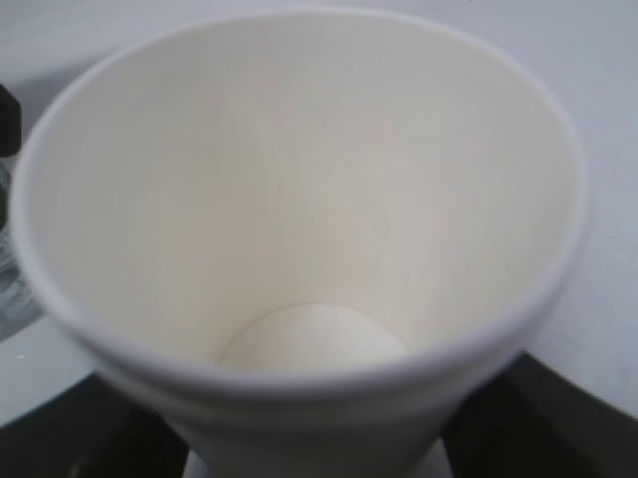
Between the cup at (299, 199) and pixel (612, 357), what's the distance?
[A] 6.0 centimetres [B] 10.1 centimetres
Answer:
B
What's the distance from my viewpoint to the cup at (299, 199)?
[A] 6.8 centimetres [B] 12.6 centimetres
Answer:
B
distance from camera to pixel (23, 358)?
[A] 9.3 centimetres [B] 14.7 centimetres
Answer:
B
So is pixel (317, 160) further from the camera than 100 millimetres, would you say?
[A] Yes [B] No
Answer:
A
